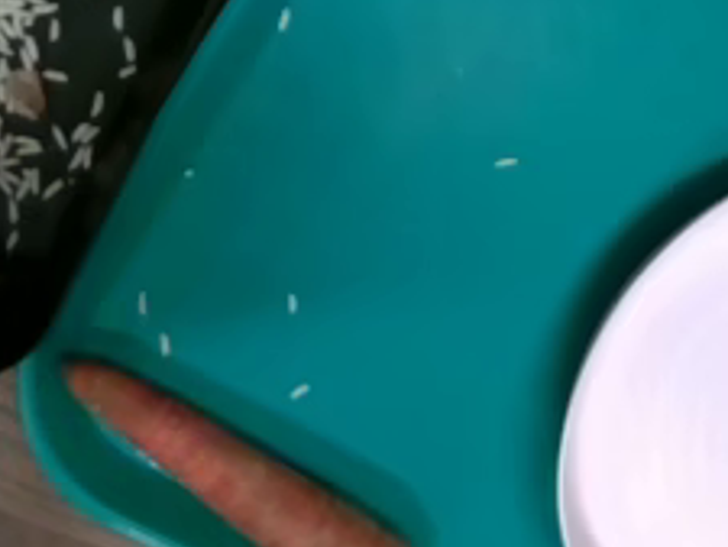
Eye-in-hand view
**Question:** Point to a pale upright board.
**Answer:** not found

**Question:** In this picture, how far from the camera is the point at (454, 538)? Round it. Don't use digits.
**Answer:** thirty-three centimetres

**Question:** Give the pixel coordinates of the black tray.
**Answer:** (24, 315)

